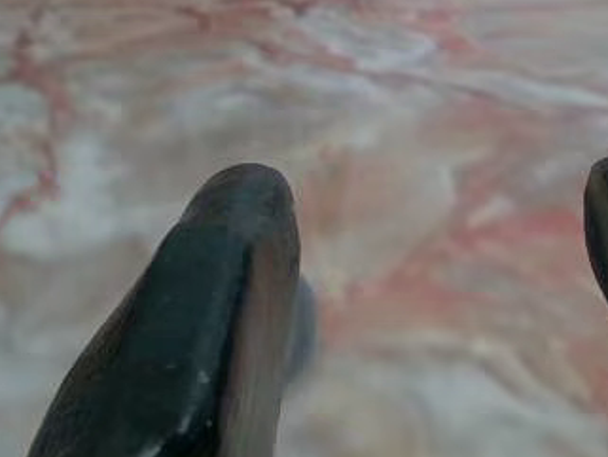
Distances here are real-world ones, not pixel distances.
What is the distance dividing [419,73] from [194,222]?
0.435 m

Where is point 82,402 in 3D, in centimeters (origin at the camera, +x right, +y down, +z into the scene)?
(-1.8, 1.4, 6.5)

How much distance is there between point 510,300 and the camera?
0.914 feet

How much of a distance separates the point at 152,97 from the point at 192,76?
40mm

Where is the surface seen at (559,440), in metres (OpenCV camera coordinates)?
(0.073, 0.060, 0.222)

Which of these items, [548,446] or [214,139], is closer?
[548,446]

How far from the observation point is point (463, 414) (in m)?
0.234

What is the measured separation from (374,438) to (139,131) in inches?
10.68

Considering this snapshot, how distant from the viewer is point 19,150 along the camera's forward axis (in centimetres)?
43.6

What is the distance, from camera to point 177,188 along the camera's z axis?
379 mm

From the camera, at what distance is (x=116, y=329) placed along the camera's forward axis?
0.070 m

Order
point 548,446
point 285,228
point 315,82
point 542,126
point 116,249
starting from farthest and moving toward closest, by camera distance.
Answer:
point 315,82 → point 542,126 → point 116,249 → point 548,446 → point 285,228

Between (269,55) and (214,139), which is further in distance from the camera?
(269,55)

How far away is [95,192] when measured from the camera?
15.09 inches

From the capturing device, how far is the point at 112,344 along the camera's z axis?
68 millimetres

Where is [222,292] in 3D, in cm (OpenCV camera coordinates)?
(-0.7, 0.5, 7.0)

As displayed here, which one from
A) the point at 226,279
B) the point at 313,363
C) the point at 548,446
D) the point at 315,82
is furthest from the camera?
the point at 315,82

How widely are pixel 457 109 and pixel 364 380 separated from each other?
234 millimetres

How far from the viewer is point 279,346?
90 millimetres

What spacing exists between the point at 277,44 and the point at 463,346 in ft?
1.211

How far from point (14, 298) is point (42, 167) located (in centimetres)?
12.1

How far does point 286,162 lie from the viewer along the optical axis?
1.294 feet
